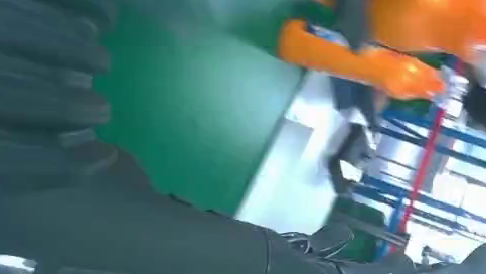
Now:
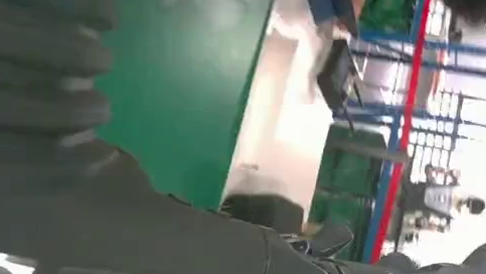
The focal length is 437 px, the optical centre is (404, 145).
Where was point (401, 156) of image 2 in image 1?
[399, 237]
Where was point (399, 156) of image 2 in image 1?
[397, 237]
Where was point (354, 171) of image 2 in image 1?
[349, 246]
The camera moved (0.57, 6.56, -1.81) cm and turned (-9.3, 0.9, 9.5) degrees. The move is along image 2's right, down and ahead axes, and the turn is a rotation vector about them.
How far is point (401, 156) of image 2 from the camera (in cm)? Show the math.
Same point in image 1: (399, 237)
Lens distortion: small
With the camera's turn undone = (399, 237) rotated by (9.3, -0.9, -9.5) degrees = (401, 165)
Disparity in y = 165 - 156 = 9 px, too small to triangulate
Depth: about 256.5 cm
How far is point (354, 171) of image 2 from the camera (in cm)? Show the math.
Same point in image 1: (349, 246)
Lens distortion: small
With the camera's turn undone = (349, 246) rotated by (9.3, -0.9, -9.5) degrees = (355, 182)
Disparity in y = 182 - 171 = 11 px
Pixels from centre = 182 - 145 = 37 px
Depth = (focal length * move down - pixels from centre * move ahead) / disparity = (437 * 6.56 - 37 * (-1.81)) / 11 = (2866.72 - (-66.97)) / 11 = 2933.69 / 11 = 266.7 cm
